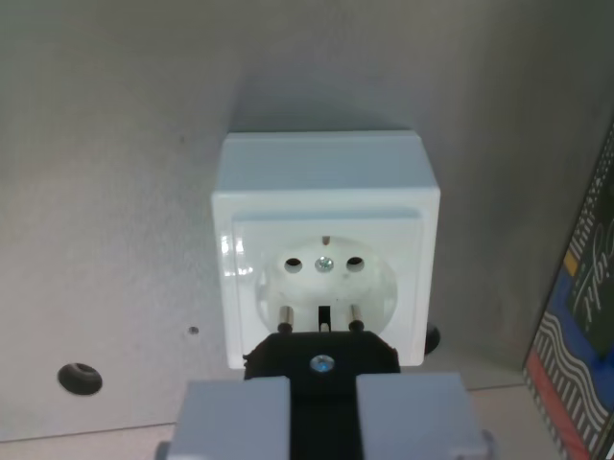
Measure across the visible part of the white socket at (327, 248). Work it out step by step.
Actual size: about 5.8 cm
Endpoints: (219, 251), (433, 247)
Size in pixels = sqrt((433 - 219)^2 + (251 - 247)^2) = 214 px
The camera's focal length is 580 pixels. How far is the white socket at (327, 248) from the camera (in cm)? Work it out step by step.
Distance from the camera = focal length * actual size / size in pixels = 580 * 5.8 / 214 = 15.7 cm
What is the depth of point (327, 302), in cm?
18.4
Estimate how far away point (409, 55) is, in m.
0.180
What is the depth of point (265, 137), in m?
0.187
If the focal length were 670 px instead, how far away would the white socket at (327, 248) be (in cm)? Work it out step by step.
Distance from the camera = focal length * actual size / size in pixels = 670 * 5.8 / 214 = 18.2 cm
